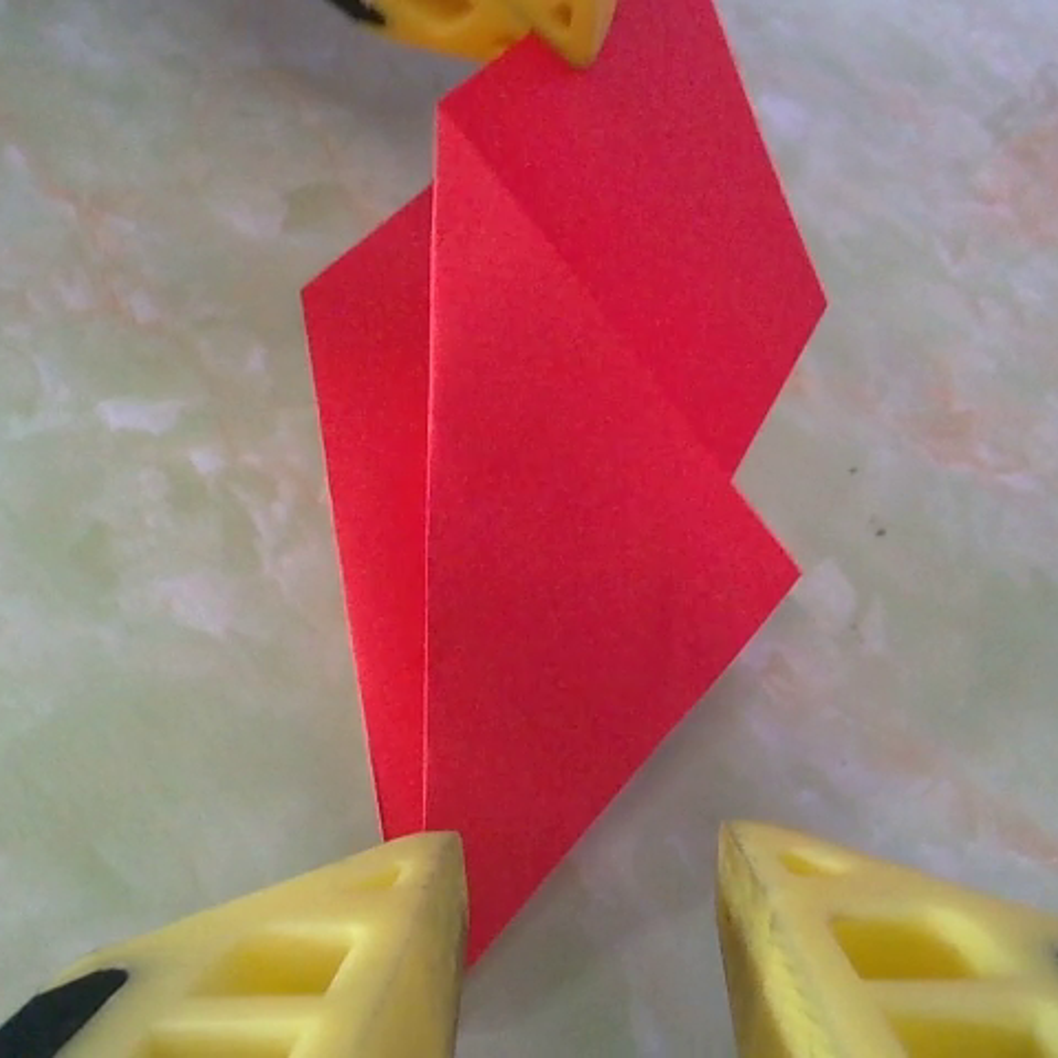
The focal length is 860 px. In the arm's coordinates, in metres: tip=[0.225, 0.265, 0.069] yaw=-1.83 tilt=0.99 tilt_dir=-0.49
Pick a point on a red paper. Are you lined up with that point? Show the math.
Red paper: pixel (541, 419)
Going straight down, the gripper lands at: (483, 914)
Error right in the image ≈ -0.002 m
Error up in the image ≈ 0.071 m
Image right, in the arm's axes = (cos(yaw), sin(yaw)) = (cos(-1.83), sin(-1.83)) = (-0.256, -0.967)
Image up, in the arm's axes = (-sin(yaw), cos(yaw)) = (0.967, -0.256)
Move = error right · image right + error up · image up = -0.002 · (-0.256, -0.967) + 0.071 · (0.967, -0.256) = (0.069, -0.016) m
New position = tip + move = (0.225, 0.265) + (0.069, -0.016) = (0.294, 0.249) m
Length of the move = √(0.069² + (-0.016)²) = 0.071 m
Lined up (within 0.02 m)? 0.071 ≥ 0.02, so no
